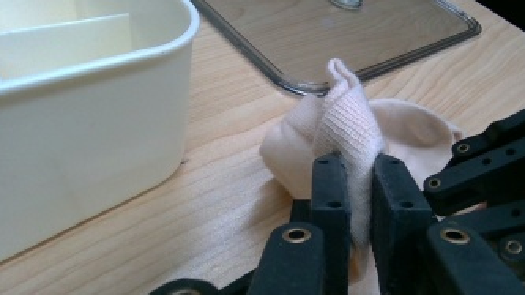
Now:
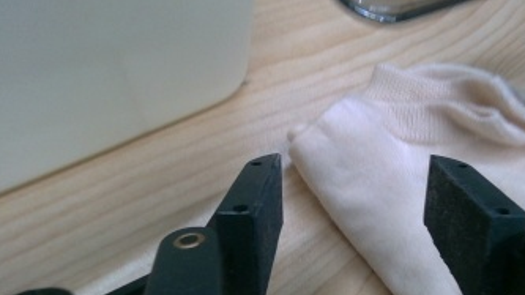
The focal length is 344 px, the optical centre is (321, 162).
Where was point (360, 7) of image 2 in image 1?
[289, 84]
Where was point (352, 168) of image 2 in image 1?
hidden
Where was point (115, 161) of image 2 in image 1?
[49, 253]
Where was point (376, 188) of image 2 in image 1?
hidden
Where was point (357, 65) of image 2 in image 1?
hidden
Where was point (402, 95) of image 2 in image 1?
hidden
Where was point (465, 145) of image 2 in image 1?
hidden
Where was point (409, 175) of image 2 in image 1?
hidden
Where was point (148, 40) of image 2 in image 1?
[88, 141]
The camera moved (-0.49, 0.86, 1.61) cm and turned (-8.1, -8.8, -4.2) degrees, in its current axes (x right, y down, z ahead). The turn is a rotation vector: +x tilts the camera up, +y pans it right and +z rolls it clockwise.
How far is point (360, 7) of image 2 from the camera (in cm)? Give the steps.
Match in image 1: (289, 84)
Lens distortion: small
With the camera's turn undone = (289, 84) rotated by (8.1, 8.8, 4.2) degrees = (350, 31)
Disparity in y = 31 - 7 = 24 px
Pixels from centre = 31 - 162 = -131 px
Depth = (focal length × move down - pixels from centre × move ahead) / disparity = (344 × 0.86 - (-131) × 1.61) / 24 = (295.84 - (-210.91)) / 24 = 506.75 / 24 = 21.1 cm
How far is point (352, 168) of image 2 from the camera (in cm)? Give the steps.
Match in image 1: hidden, so can't triangulate
Estimated depth ≈ 11.7 cm
